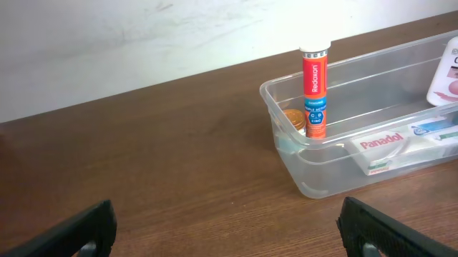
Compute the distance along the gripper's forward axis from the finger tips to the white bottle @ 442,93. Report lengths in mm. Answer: 247
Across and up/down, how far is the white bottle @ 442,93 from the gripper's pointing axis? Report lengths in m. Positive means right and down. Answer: [0.303, 0.026]
